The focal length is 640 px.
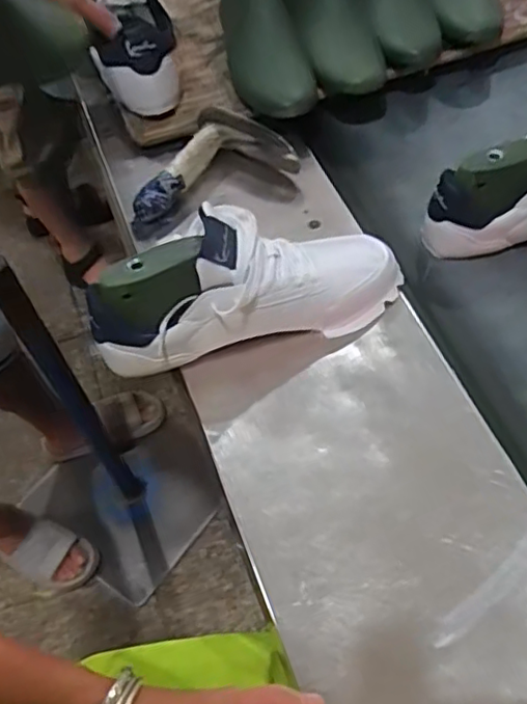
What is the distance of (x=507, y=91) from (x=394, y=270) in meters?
0.395

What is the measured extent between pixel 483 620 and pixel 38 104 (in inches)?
44.36

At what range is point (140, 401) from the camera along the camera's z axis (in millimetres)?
1408

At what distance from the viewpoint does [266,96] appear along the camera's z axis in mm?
819

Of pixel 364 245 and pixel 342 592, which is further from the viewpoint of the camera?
pixel 364 245

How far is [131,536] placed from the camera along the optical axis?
4.147 feet

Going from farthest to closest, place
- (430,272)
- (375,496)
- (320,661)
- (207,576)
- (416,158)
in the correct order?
(207,576) > (416,158) > (430,272) > (375,496) > (320,661)

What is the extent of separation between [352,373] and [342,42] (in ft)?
1.397

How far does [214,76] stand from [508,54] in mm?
392

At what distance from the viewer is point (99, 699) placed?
0.333 meters

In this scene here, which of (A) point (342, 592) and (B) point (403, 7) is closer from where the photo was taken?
(A) point (342, 592)

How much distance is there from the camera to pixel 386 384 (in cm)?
60.9

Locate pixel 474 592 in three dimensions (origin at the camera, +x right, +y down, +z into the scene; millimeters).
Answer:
(165, 188, 480)

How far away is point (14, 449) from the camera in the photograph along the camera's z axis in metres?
1.399

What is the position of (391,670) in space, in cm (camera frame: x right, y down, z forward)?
(9.6, 23.9, 45.6)

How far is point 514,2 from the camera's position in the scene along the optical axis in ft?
3.028

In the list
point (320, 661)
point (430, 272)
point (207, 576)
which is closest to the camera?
point (320, 661)

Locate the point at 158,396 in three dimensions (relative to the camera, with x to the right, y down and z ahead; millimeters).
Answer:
(-235, 104, 1454)

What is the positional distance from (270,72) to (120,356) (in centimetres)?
41.8

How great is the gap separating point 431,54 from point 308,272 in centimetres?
43.6

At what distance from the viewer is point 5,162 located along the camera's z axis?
1.304 metres

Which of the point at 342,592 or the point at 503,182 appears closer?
the point at 342,592

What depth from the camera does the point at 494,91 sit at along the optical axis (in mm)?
878
